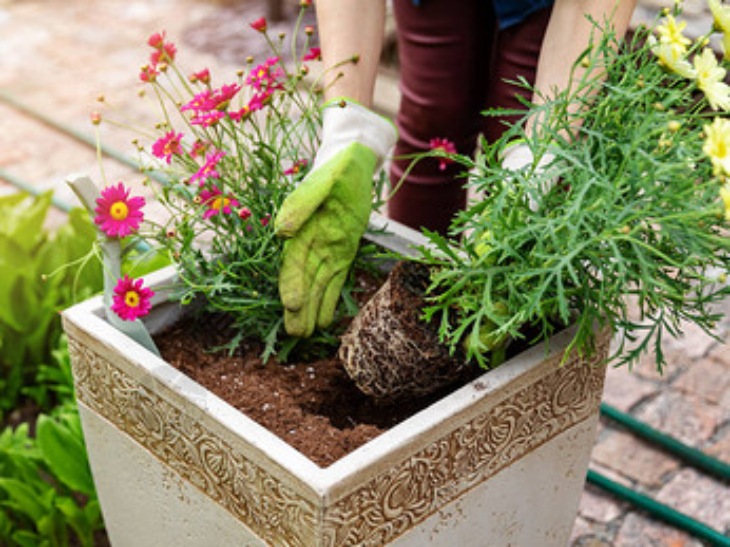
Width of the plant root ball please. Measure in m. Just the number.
0.10
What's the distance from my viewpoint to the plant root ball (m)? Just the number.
1.39
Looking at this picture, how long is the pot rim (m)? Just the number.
0.41
